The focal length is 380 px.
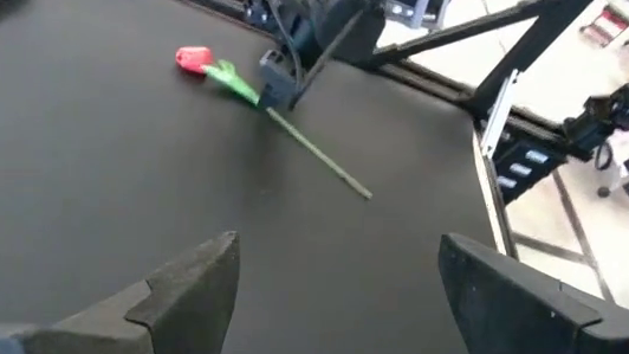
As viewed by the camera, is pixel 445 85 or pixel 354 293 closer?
pixel 354 293

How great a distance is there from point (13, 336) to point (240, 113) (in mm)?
486

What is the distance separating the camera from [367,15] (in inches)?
13.55

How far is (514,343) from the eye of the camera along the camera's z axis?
0.073 meters

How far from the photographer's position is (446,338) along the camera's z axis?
41.3 cm

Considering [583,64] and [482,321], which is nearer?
[482,321]

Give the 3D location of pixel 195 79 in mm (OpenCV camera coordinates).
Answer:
(-159, -130, 513)

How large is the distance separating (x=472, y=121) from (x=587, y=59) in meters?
3.907

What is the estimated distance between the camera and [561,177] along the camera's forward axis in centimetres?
247.6

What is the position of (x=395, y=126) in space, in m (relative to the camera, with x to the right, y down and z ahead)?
(0.129, -0.081, 0.615)

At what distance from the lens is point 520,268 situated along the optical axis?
0.081 m

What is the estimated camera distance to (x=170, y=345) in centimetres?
6.4

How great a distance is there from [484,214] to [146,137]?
0.470 metres

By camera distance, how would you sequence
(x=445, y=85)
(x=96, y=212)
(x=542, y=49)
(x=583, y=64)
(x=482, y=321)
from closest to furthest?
(x=482, y=321), (x=96, y=212), (x=542, y=49), (x=445, y=85), (x=583, y=64)

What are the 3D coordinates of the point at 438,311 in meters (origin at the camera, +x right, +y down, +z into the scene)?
(0.140, 0.153, 0.430)

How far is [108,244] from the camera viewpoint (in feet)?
1.122

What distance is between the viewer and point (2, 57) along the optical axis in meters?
0.422

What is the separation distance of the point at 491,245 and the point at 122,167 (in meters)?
0.476

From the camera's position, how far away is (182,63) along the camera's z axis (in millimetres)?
507

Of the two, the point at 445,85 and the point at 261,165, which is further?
the point at 445,85

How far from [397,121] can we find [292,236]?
30.0 cm

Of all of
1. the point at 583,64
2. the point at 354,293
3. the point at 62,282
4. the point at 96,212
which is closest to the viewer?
the point at 62,282

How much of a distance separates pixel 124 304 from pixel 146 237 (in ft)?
1.062
